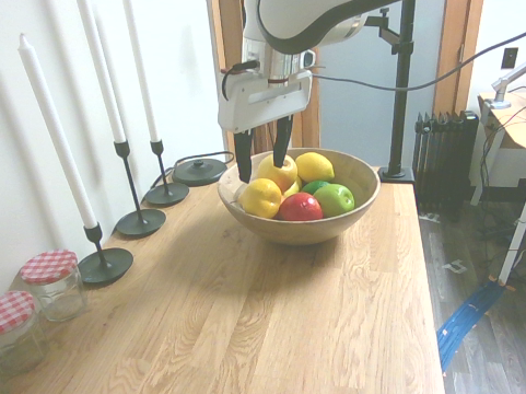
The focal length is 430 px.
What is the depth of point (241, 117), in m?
0.630
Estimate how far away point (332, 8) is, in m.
0.467
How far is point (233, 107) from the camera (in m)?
0.612
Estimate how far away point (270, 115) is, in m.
0.685
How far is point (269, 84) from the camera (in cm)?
65.6
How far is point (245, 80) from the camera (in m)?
0.610
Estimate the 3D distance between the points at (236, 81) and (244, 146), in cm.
11.0
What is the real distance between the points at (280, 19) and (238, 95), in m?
0.144
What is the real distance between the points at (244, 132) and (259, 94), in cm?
6.1
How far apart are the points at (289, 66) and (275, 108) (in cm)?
7.6
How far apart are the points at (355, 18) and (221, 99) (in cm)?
21.0
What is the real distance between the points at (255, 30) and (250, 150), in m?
0.178
